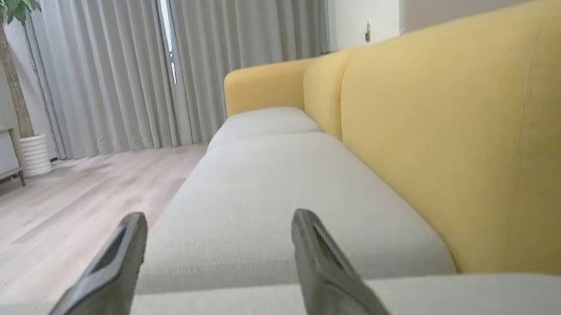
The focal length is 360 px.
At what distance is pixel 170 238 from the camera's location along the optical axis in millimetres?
658

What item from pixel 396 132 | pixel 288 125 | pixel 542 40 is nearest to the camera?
pixel 542 40

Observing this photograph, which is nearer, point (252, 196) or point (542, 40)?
point (542, 40)

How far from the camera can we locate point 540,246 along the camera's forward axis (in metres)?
0.560

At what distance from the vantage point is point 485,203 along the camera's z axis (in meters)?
0.596

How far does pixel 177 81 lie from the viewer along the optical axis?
3.609 m

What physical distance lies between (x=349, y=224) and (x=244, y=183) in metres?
0.318

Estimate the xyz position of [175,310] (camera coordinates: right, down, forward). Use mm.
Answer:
(-117, 174, 384)

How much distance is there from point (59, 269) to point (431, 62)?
1389mm

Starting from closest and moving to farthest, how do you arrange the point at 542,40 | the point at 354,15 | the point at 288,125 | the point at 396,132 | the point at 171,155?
the point at 542,40 → the point at 396,132 → the point at 288,125 → the point at 354,15 → the point at 171,155

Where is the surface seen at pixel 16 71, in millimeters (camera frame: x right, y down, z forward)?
(-2270, -765, 2863)

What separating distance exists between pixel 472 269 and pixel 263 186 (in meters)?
0.437

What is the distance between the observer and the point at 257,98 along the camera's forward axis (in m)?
2.821

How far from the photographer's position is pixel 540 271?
56.7cm

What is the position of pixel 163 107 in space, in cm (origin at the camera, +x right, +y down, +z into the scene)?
(-120.1, -52.5, 365.3)

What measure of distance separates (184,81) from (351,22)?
173.0 centimetres

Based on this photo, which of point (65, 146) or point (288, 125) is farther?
point (65, 146)

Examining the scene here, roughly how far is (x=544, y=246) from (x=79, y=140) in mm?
4008

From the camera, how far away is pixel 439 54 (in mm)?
756

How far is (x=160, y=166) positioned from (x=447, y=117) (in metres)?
2.491

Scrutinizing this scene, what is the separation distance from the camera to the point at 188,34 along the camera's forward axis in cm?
353.0

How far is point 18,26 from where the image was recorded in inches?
130.99

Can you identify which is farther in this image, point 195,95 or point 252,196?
point 195,95
